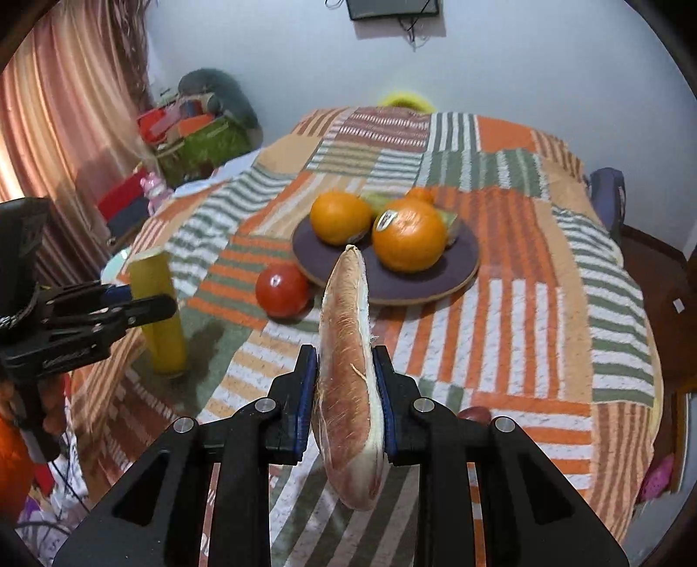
Input: Depth comparison between the surface at column 462, row 342 and the surface at column 118, row 320: which is farther?
Output: surface at column 462, row 342
Input: Pick the farther one: the surface at column 308, row 493 or the surface at column 459, row 353.
Output: surface at column 459, row 353
Input: Estimate the distance from the camera to the surface at column 226, row 182. Give it in cm. A rough figure will do.
Output: 41
